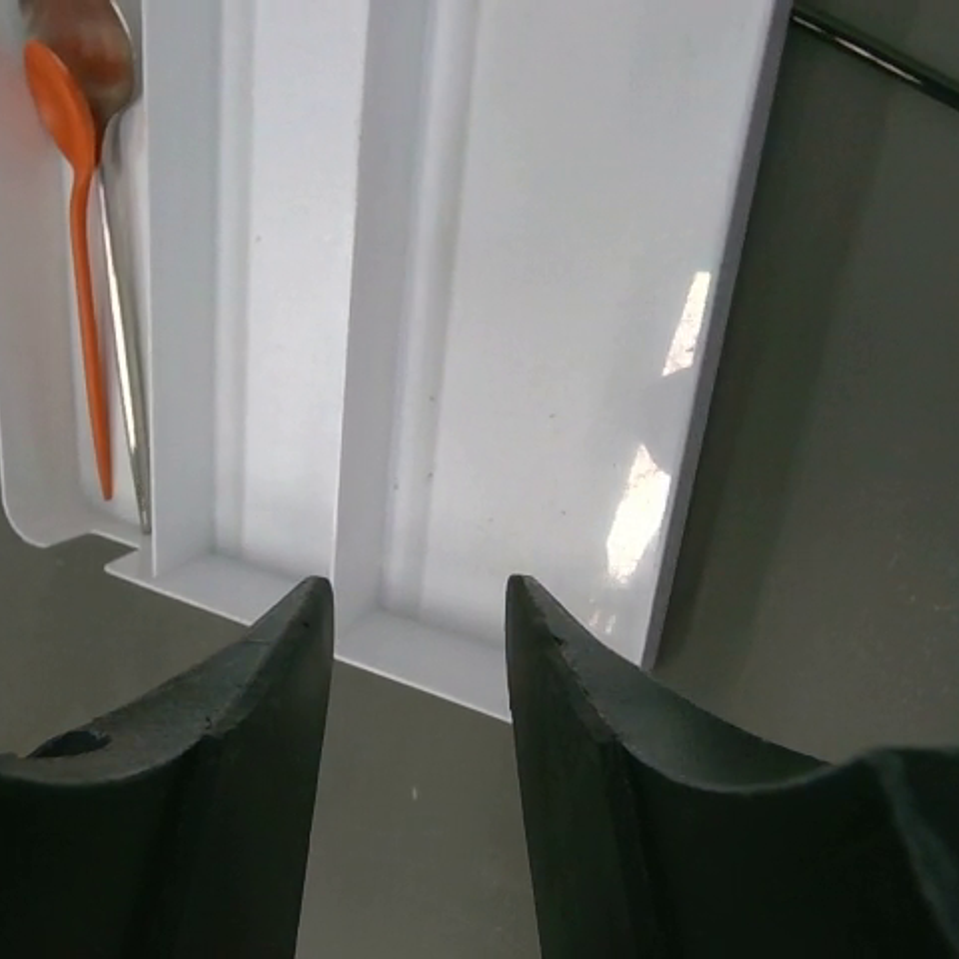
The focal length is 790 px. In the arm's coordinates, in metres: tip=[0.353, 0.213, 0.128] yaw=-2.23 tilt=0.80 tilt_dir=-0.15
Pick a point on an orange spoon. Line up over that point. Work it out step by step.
Orange spoon: at (58, 98)
Spot straight below the gripper: (579, 492)
Offset right in the image: about -0.189 m
Offset up in the image: about 0.131 m
Image right, in the arm's axes = (cos(yaw), sin(yaw)) = (cos(-2.23), sin(-2.23)) = (-0.612, -0.790)
Image up, in the arm's axes = (-sin(yaw), cos(yaw)) = (0.790, -0.612)
Move = offset right * image right + offset up * image up = -0.189 * (-0.612, -0.790) + 0.131 * (0.790, -0.612) = (0.219, 0.069) m
Target = tip + move = (0.353, 0.213) + (0.219, 0.069) = (0.572, 0.282) m
Distance to move = sqrt(0.219^2 + 0.069^2) = 0.230 m
Lined up before the move (within 0.02 m)? 0.230 >= 0.02, so no
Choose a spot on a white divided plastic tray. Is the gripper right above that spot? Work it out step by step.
White divided plastic tray: at (434, 230)
Spot straight below the gripper: (579, 492)
Offset right in the image: about -0.048 m
Offset up in the image: about 0.080 m
Image right, in the arm's axes = (cos(yaw), sin(yaw)) = (cos(-2.23), sin(-2.23)) = (-0.612, -0.790)
Image up, in the arm's axes = (-sin(yaw), cos(yaw)) = (0.790, -0.612)
Move = offset right * image right + offset up * image up = -0.048 * (-0.612, -0.790) + 0.080 * (0.790, -0.612) = (0.093, -0.011) m
Target = tip + move = (0.353, 0.213) + (0.093, -0.011) = (0.446, 0.202) m
Distance to move = sqrt(0.093^2 + (-0.011)^2) = 0.094 m
Lined up (within 0.02 m)? 0.094 >= 0.02, so no
